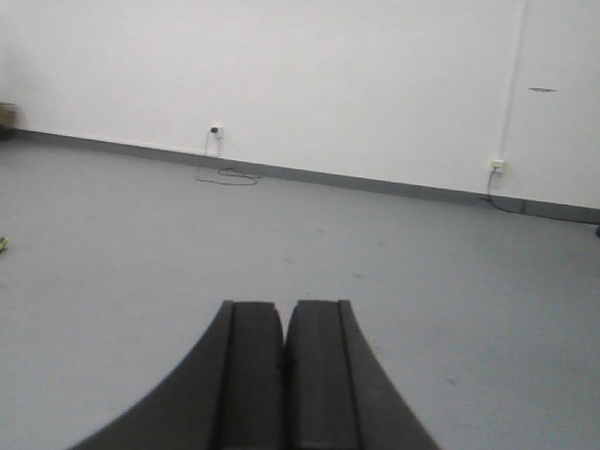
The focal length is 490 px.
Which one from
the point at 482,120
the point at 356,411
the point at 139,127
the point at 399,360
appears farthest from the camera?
the point at 139,127

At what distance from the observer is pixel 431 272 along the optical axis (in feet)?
7.941

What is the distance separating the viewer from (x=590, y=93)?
3048 mm

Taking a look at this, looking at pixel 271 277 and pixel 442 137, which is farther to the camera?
pixel 442 137

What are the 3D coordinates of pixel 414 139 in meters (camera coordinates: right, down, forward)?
(0.800, -0.598, 3.478)

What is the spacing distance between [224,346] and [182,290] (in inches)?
80.43

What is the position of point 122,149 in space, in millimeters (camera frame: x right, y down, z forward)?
(-1562, -663, 4321)

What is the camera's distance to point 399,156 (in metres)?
3.547

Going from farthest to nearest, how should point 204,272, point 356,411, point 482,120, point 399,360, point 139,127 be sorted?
1. point 139,127
2. point 482,120
3. point 204,272
4. point 399,360
5. point 356,411

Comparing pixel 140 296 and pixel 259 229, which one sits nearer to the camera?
pixel 140 296

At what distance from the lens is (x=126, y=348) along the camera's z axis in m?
1.680

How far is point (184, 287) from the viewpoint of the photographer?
2.118 m

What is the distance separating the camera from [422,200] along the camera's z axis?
3.518 meters

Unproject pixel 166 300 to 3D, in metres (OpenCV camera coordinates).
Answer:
(-0.538, 0.304, 2.003)

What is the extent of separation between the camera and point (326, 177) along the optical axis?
3768 mm

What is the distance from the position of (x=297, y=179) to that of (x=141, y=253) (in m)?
1.698

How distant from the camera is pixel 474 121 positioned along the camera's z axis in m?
3.313

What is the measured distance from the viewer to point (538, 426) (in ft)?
4.819

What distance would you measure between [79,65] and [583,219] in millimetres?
4067

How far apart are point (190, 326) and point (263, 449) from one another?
1822 millimetres

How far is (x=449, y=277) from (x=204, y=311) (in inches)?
45.74

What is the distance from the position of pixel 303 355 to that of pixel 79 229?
281.4cm

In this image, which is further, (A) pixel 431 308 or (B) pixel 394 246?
(B) pixel 394 246
